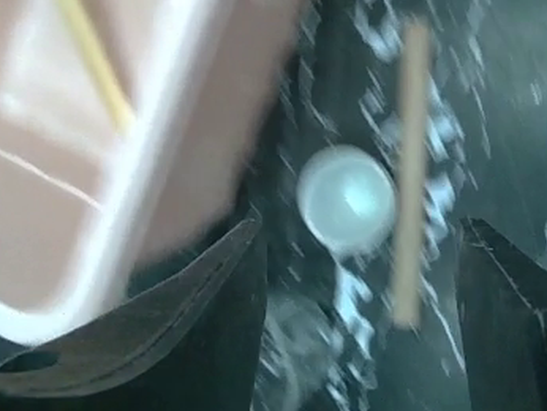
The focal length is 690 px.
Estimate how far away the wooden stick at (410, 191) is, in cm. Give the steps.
Physical size ≈ 15.3 cm
Edges: (406, 328), (416, 20)
Size in pixels = sqrt((416 - 406)^2 + (328 - 20)^2) = 308 px
Distance = focal length * physical size / size in pixels = 690 * 15.3 / 308 = 34.3 cm
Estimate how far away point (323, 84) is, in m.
0.347
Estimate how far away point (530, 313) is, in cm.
8.8
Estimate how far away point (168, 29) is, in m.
0.226
